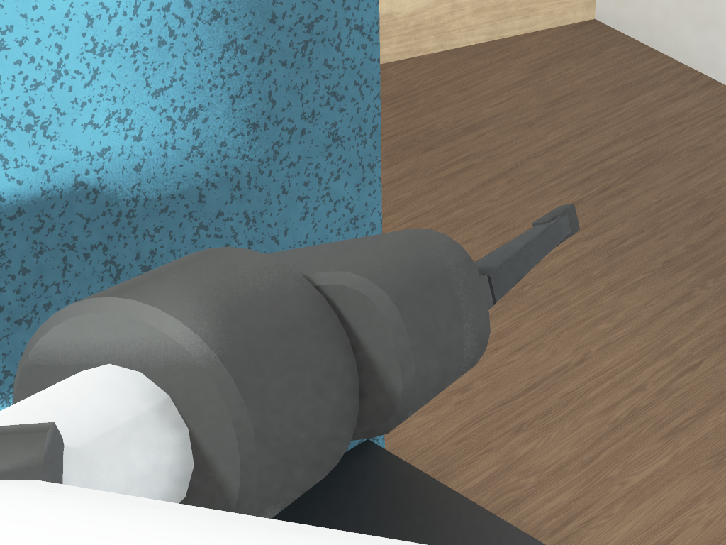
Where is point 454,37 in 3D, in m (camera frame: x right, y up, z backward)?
(0.231, 0.592, -3.683)

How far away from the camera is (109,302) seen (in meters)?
0.344

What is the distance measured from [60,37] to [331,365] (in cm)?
21.5

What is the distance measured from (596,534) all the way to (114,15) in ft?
5.362

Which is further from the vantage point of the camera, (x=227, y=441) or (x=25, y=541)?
(x=227, y=441)

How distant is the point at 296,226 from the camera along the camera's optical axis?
64.9 centimetres

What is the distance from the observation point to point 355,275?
382 mm

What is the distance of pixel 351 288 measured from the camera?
0.380 m

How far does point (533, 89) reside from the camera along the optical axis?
11.333ft

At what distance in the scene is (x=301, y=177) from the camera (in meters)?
0.640

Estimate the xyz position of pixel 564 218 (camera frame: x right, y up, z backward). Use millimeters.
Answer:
(72, 19, -523)

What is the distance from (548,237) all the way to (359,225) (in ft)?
0.629

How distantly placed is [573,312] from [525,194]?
469mm

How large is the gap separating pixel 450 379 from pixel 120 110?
210 mm

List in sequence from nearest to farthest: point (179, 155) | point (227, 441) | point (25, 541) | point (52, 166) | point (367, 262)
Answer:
1. point (25, 541)
2. point (227, 441)
3. point (367, 262)
4. point (52, 166)
5. point (179, 155)

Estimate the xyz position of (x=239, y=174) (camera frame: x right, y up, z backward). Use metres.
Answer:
(-0.052, 0.041, -0.613)

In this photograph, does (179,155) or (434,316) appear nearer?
(434,316)

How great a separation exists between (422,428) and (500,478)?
0.171 metres

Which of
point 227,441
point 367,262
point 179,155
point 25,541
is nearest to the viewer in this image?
point 25,541

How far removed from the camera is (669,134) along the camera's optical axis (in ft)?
10.564

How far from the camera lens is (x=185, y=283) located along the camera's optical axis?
357 millimetres

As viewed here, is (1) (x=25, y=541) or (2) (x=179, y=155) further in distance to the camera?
(2) (x=179, y=155)

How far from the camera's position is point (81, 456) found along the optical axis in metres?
0.310
